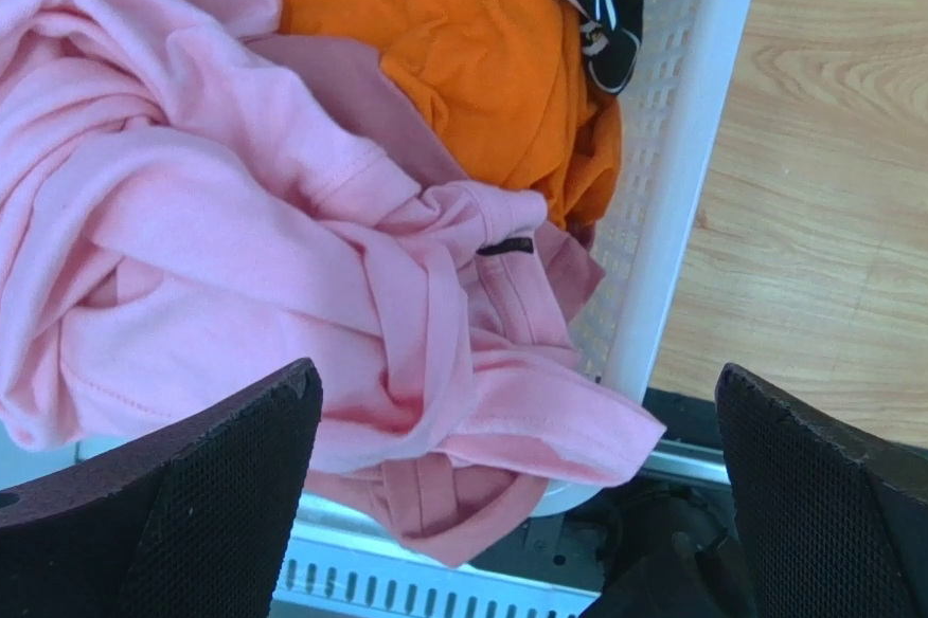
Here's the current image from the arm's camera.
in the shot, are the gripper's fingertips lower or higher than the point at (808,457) higher
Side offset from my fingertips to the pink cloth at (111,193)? 11.5 centimeters left
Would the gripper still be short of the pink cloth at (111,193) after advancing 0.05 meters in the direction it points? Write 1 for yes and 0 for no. 1
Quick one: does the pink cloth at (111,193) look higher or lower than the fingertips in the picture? higher
